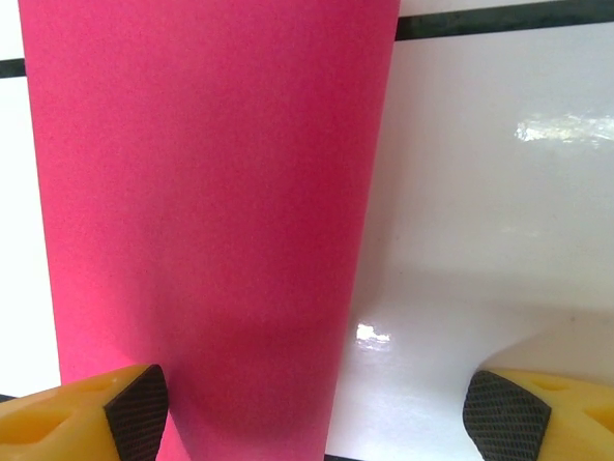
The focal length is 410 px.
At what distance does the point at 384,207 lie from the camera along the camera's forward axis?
8.2 cm

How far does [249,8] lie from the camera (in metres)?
0.068

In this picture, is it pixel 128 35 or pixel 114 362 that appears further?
pixel 114 362

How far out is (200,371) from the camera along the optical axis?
0.299ft

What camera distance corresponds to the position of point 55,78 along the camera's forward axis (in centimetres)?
8.7

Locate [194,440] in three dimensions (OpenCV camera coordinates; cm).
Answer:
(-2.7, 5.1, 9.9)

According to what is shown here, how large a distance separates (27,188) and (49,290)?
0.096 ft

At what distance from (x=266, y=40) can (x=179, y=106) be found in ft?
0.070

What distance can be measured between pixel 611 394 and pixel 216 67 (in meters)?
0.090

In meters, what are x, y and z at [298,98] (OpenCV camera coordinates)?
(-0.001, -0.022, 0.069)

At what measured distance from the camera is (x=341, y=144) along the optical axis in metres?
0.071

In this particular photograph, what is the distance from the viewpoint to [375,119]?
7.4cm

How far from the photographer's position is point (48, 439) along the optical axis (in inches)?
2.41

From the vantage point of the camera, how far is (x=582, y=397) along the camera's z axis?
0.070 metres

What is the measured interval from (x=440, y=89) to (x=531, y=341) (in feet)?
0.174

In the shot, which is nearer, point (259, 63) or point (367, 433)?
point (259, 63)

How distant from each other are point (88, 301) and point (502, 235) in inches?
3.82

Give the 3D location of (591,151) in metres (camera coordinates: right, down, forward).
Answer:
(0.049, -0.014, 0.069)

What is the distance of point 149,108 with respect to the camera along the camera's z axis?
0.263ft

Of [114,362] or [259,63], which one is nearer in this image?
[259,63]

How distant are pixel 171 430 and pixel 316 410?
0.038 meters
